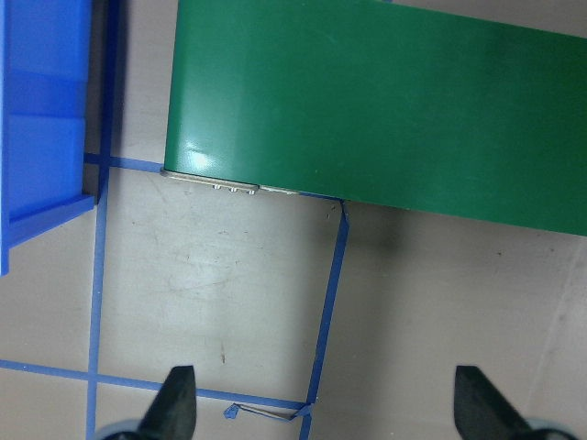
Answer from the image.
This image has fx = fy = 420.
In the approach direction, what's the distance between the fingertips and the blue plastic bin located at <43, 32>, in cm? 16.9
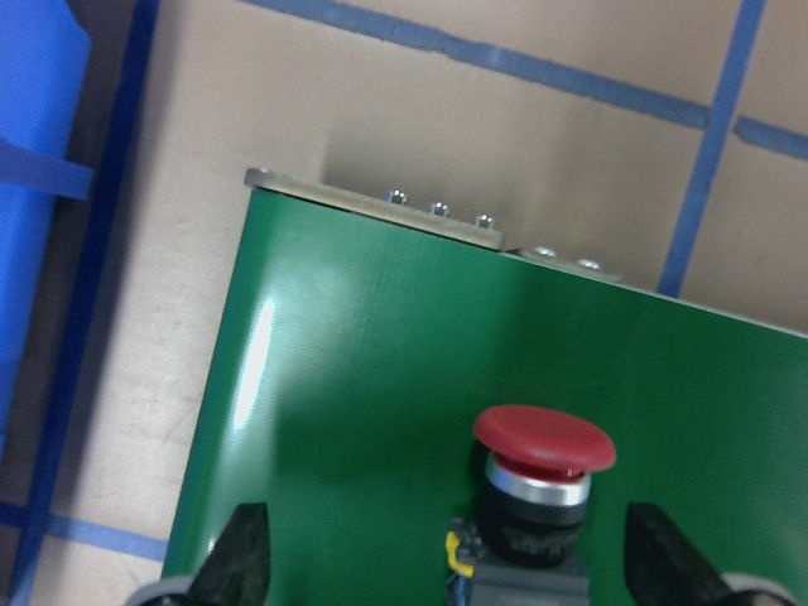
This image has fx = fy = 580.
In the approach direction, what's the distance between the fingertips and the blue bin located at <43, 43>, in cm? 5.5
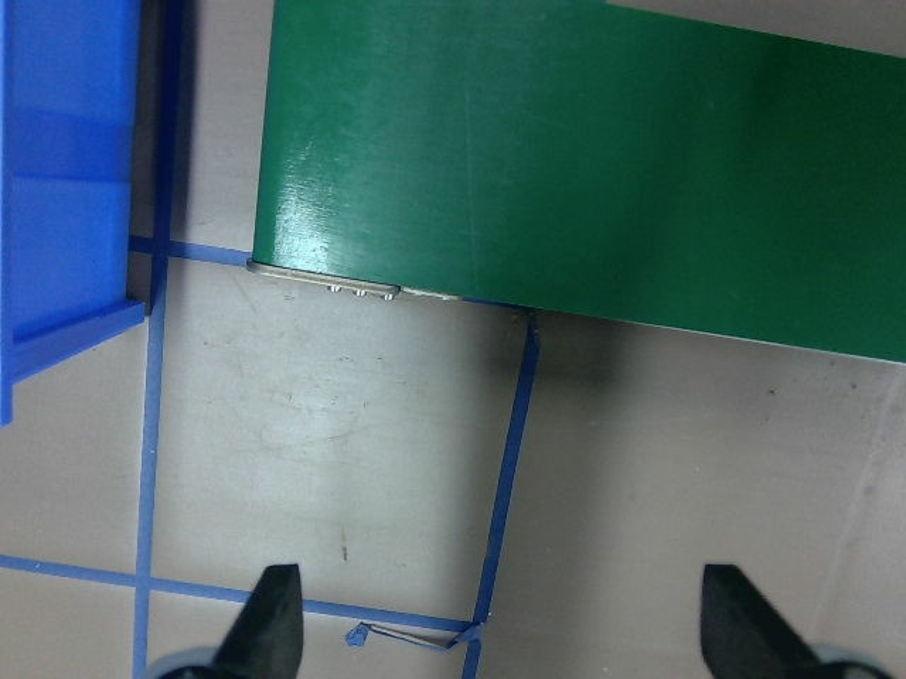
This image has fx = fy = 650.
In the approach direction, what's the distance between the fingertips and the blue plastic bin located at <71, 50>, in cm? 17.1
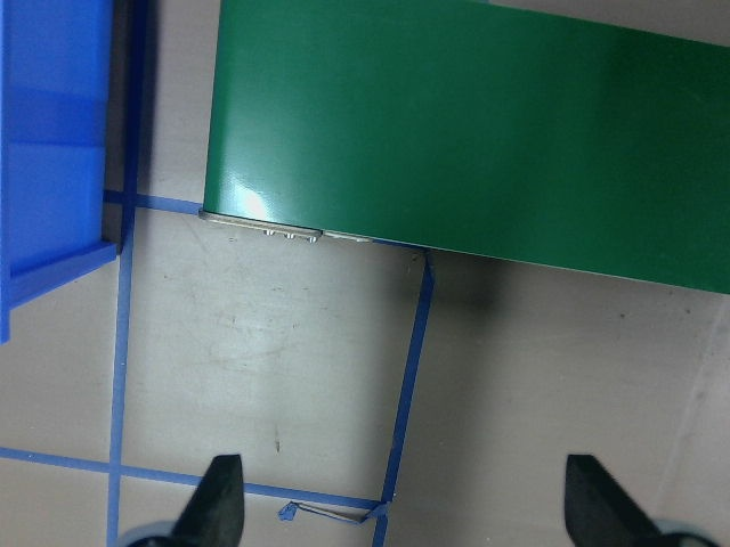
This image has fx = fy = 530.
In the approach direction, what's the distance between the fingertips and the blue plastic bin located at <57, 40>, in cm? 17.1
